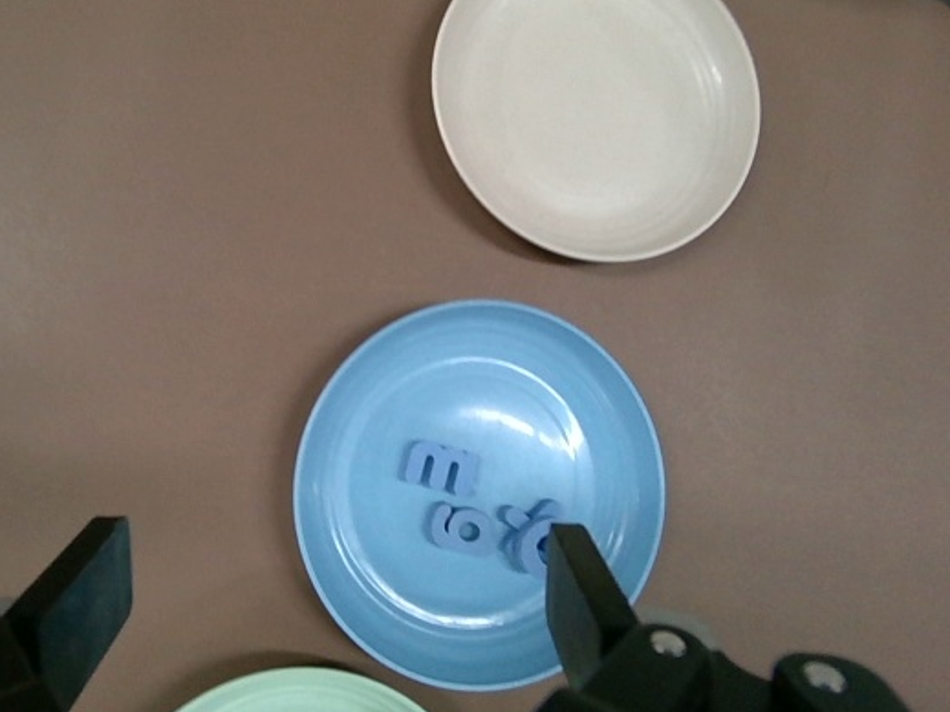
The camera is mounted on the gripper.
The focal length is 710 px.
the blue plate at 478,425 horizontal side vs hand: Right
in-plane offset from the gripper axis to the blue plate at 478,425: Right by 6.2 centimeters, then down by 3.3 centimeters
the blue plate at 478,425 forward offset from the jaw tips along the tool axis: 22.4 centimeters
